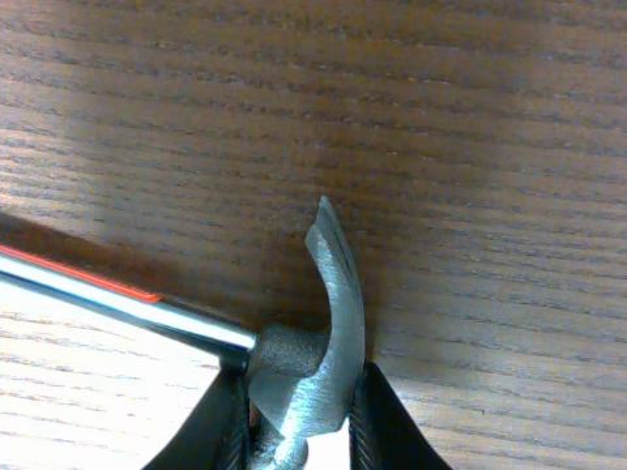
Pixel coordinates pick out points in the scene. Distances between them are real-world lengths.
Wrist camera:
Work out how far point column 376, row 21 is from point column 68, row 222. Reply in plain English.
Around 70 mm, point to point.
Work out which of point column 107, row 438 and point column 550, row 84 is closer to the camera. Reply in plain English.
point column 550, row 84
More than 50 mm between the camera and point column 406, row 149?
Yes.
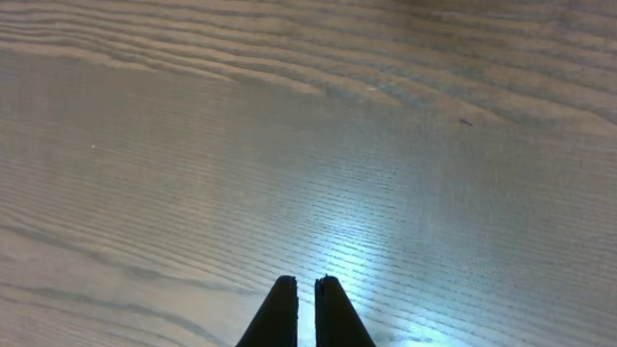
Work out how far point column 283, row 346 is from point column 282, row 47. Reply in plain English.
Around 262 mm, point to point.
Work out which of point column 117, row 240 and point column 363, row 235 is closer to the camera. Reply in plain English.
point column 363, row 235
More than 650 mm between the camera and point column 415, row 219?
No.
